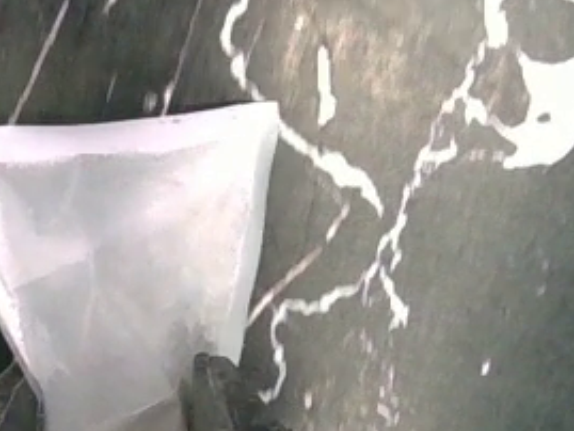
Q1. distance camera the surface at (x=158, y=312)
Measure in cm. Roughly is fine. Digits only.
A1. 14

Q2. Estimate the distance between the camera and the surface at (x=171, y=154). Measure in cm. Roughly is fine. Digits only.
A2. 14

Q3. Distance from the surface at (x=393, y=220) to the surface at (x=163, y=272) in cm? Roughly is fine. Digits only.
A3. 4

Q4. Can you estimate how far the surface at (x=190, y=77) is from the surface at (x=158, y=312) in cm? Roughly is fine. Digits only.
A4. 4

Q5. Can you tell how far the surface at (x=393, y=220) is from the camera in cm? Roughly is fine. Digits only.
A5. 15

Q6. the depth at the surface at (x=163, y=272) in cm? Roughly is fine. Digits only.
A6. 14

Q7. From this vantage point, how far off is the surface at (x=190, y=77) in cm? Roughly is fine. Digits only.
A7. 14

